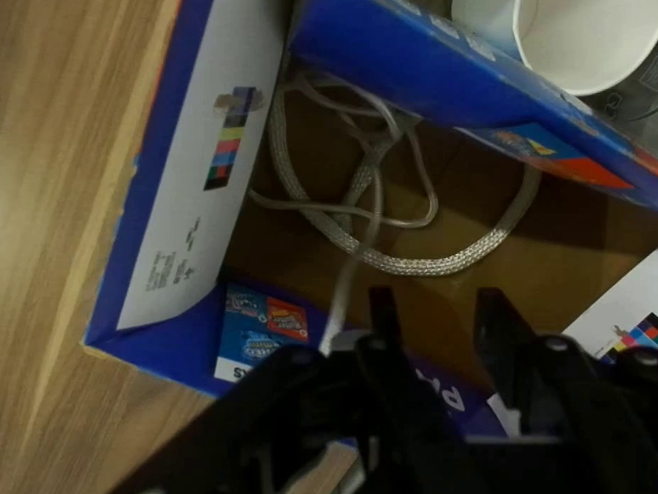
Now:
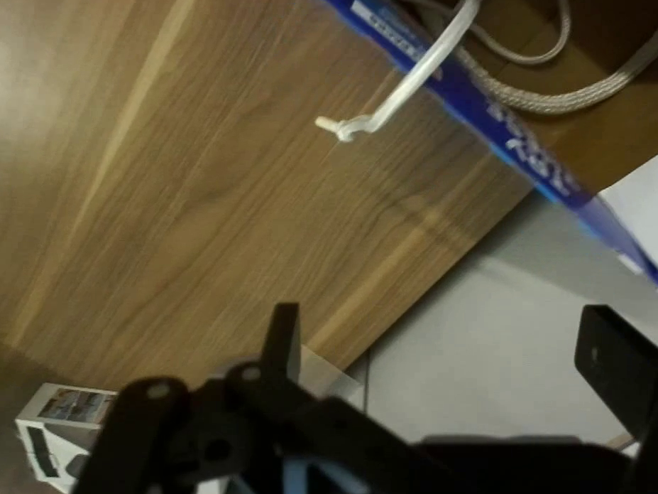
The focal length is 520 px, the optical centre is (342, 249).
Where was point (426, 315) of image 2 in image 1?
hidden
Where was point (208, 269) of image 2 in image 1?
hidden
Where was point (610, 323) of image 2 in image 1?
on the gripper
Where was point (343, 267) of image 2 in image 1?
hidden
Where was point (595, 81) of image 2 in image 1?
[478, 238]
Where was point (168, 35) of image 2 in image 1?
[79, 269]
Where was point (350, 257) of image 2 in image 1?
hidden
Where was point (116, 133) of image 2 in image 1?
[46, 358]
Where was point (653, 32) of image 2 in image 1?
[516, 190]
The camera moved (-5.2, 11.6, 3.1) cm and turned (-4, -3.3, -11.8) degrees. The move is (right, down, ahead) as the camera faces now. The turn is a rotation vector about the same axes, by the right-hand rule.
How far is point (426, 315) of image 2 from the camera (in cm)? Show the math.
In image 1: hidden, so can't triangulate
Estimated depth ≈ 54.1 cm
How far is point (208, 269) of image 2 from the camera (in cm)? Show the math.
In image 1: hidden, so can't triangulate
Estimated depth ≈ 53.9 cm
